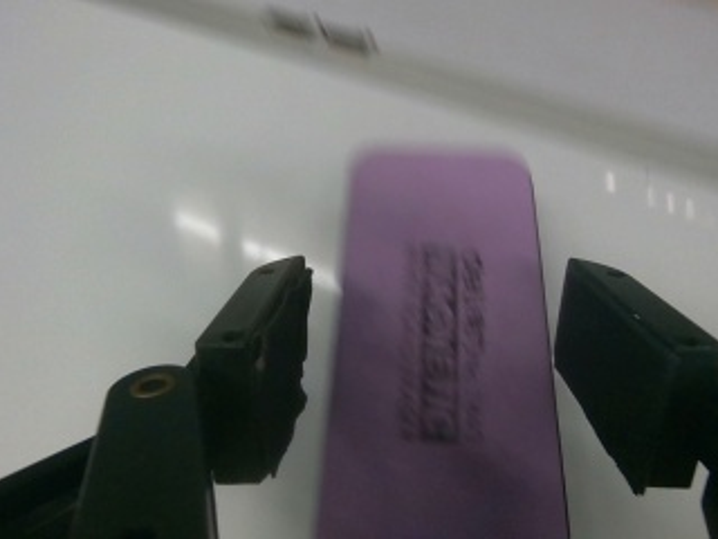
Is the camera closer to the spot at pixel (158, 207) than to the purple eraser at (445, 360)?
No
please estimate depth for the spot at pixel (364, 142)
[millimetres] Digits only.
172
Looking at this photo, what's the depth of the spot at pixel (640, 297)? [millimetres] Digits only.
78
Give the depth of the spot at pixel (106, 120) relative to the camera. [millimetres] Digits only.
181
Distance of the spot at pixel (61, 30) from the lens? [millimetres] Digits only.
203
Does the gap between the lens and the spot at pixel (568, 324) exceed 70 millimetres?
Yes
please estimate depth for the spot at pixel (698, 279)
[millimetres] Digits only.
146
